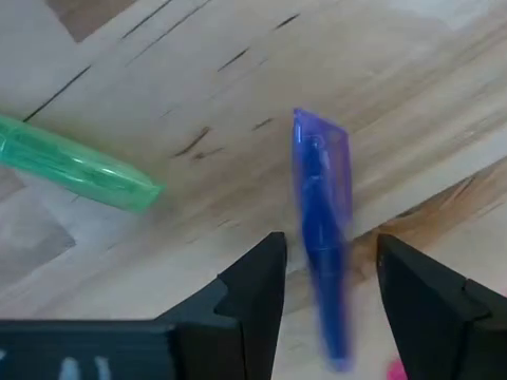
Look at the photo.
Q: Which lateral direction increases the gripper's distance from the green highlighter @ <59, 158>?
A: right
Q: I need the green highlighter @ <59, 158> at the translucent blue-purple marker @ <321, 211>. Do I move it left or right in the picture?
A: right
